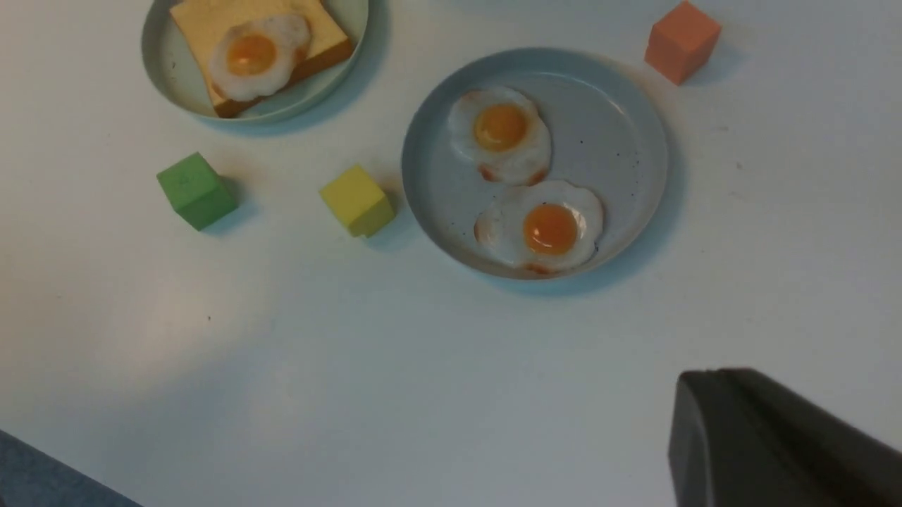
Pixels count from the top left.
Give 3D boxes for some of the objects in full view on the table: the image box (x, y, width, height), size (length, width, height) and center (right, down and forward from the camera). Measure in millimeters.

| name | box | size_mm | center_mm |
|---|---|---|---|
| yellow cube | [320, 165, 75, 72] | [37, 35, 35] | [-64, -32, 451] |
| green cube | [157, 153, 80, 77] | [37, 37, 35] | [-180, -44, 469] |
| gray plate | [402, 48, 266, 232] | [184, 174, 17] | [59, -68, 462] |

